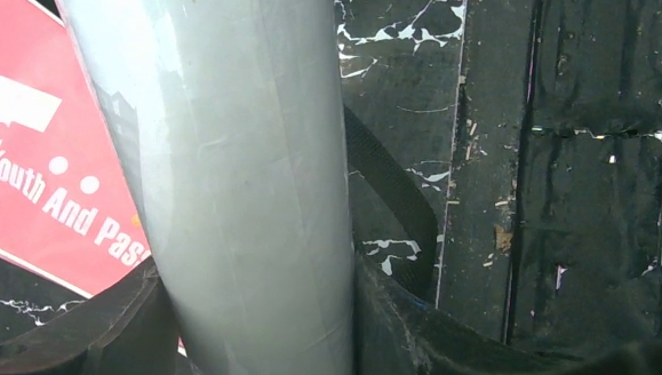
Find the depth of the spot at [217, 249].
Approximately 9.8 centimetres.
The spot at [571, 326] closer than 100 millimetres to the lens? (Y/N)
N.
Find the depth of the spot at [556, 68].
Approximately 27.6 centimetres.
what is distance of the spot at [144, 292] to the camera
Approximately 10.3 centimetres.
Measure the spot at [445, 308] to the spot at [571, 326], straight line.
Approximately 5.9 centimetres.
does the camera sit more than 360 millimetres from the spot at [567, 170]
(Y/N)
N.
